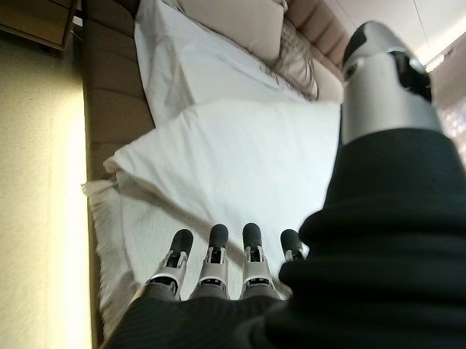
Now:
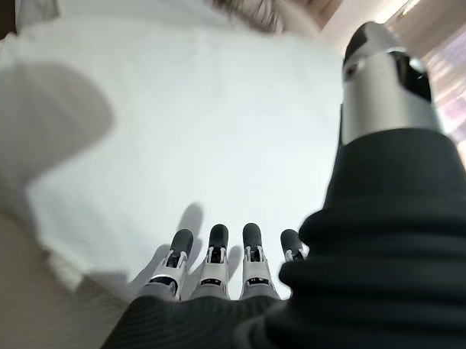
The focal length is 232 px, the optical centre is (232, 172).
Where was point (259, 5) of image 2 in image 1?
[300, 71]
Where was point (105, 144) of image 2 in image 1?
[251, 182]
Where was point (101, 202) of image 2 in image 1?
[255, 215]
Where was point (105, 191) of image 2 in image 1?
[256, 209]
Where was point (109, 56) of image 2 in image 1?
[241, 128]
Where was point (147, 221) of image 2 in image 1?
[279, 229]
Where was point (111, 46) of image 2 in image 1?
[240, 121]
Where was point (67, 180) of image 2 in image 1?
[235, 201]
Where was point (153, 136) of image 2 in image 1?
[274, 179]
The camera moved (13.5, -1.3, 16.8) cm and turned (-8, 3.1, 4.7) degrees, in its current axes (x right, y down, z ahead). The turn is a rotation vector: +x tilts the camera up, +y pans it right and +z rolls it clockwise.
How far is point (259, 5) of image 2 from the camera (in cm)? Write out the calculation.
In image 1: (300, 71)
Lens distortion: small
Without the rotation = (300, 71) rotated by (8, -3.1, -4.7) degrees = (281, 26)
Parallax in x = 281 - 259 = 22 px
Pixels from centre = 281 - 232 = 49 px
Depth = (focal length · move right - pixels from centre · move ahead) / parallax = (232 · 13.5 - 49 · 16.8) / 22 = (3132 - 823.2) / 22 = 2308.8 / 22 = 104.9 cm
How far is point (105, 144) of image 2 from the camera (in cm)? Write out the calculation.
In image 1: (251, 182)
Lens distortion: small
Without the rotation = (251, 182) rotated by (8, -3.1, -4.7) degrees = (238, 148)
Parallax in x = 238 - 105 = 133 px
Pixels from centre = 238 - 232 = 6 px
Depth = (focal length · move right - pixels from centre · move ahead) / parallax = (232 · 13.5 - 6 · 16.8) / 133 = (3132 - 100.8) / 133 = 3031.2 / 133 = 22.8 cm
